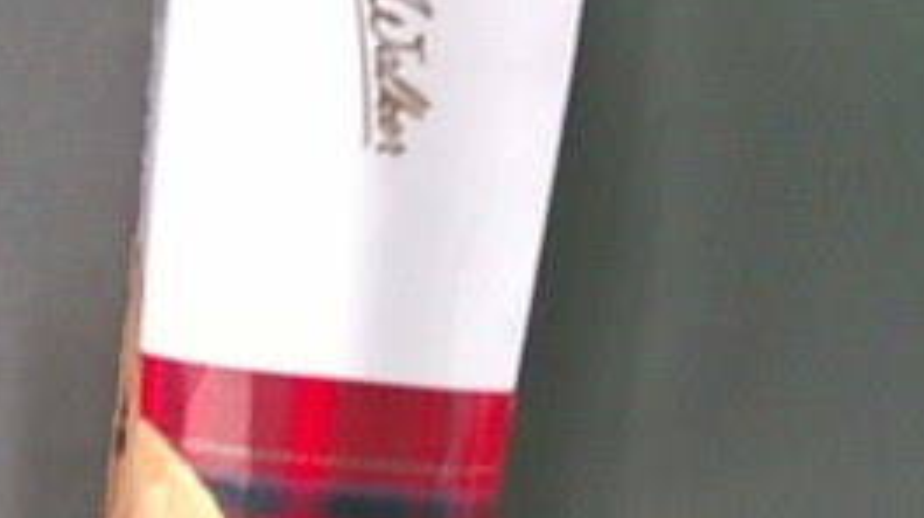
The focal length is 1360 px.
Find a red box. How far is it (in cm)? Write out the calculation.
Location: (358, 274)
Opposite edges: (137, 241), (528, 295)
Size in pixels = sqrt((528 - 137)**2 + (295 - 241)**2) = 395 px
Actual size ~ 3.5 cm
Depth = focal length * actual size / size in pixels = 1360 * 3.5 / 395 = 12.1 cm
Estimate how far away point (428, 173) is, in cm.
11.9
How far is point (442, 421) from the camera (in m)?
0.12
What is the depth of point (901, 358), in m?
0.23
